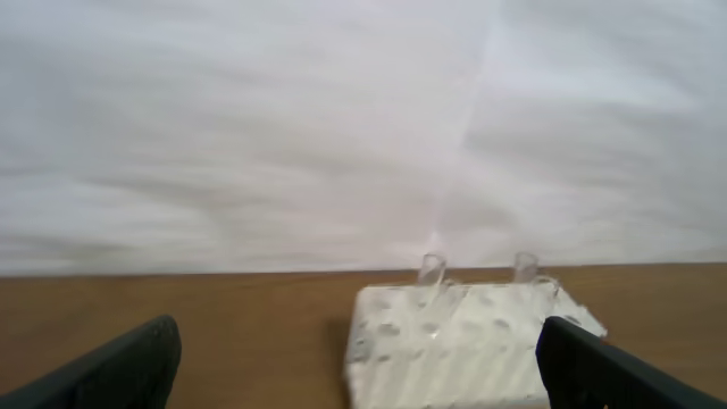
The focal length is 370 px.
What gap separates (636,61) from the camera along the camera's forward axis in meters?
0.396

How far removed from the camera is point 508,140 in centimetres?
40.8

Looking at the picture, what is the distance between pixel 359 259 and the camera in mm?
437

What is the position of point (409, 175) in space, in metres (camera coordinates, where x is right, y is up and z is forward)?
(0.059, 0.033, 0.402)

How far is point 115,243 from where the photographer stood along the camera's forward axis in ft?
1.213

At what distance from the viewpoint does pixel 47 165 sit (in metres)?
0.321

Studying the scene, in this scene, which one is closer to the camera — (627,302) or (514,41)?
(514,41)

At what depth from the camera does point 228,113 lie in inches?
13.04

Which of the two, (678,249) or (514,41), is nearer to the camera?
(514,41)

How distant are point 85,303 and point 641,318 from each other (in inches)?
24.16

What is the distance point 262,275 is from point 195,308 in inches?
3.17

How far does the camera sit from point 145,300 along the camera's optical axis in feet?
1.207

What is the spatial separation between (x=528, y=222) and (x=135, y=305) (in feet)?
1.507

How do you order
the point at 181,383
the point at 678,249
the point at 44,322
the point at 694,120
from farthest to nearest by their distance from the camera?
the point at 678,249
the point at 694,120
the point at 44,322
the point at 181,383

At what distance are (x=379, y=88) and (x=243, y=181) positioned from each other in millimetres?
161

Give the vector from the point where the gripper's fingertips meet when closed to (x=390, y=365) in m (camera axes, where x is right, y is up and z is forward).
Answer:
(0.026, -0.083, 0.176)

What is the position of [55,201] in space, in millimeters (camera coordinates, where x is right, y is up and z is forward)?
(-278, 4, 338)

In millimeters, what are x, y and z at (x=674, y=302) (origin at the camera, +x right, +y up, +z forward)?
(417, -127, 477)

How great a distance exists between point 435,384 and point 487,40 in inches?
12.30

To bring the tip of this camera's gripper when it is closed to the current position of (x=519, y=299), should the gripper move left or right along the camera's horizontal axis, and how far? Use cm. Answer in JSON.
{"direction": "right", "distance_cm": 13.4}

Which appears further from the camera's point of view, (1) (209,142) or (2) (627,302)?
(2) (627,302)

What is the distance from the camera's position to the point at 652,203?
0.505 m

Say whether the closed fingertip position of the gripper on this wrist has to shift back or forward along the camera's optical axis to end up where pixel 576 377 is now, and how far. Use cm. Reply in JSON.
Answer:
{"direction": "back", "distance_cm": 1.9}

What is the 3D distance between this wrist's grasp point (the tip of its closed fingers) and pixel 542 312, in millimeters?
249

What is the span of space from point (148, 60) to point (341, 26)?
16.2cm

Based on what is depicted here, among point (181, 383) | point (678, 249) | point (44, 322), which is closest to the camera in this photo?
point (181, 383)

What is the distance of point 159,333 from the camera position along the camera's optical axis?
9.1 cm
